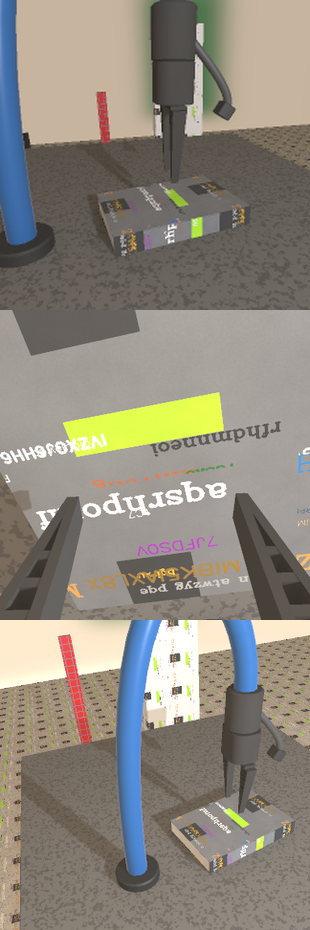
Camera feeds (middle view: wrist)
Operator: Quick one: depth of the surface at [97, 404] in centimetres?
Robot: 15.3cm
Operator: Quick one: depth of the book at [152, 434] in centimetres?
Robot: 16.1cm
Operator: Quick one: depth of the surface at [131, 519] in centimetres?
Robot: 19.1cm
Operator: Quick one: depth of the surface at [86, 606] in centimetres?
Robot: 23.7cm
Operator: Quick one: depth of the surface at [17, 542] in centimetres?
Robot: 24.9cm
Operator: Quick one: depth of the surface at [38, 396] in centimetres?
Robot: 15.1cm
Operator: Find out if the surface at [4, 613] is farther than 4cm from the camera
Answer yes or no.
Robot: yes
